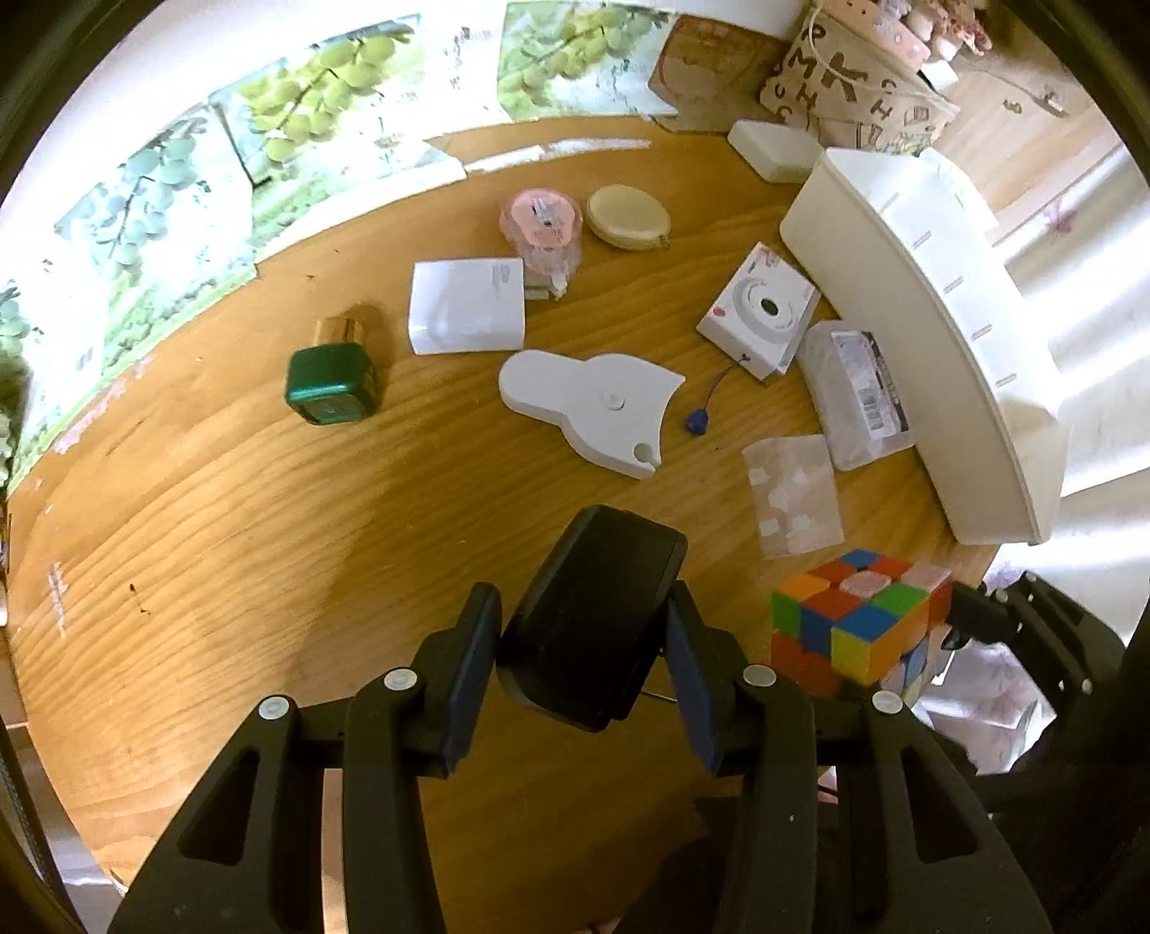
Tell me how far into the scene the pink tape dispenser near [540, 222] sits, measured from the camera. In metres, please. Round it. It's roughly 0.22 metres from the lens.
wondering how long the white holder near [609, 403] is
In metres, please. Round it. About 0.08 metres, I think.
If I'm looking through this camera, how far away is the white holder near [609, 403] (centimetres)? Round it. 20 centimetres, roughly.
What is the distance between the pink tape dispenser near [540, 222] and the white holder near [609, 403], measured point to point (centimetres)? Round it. The distance is about 12 centimetres.
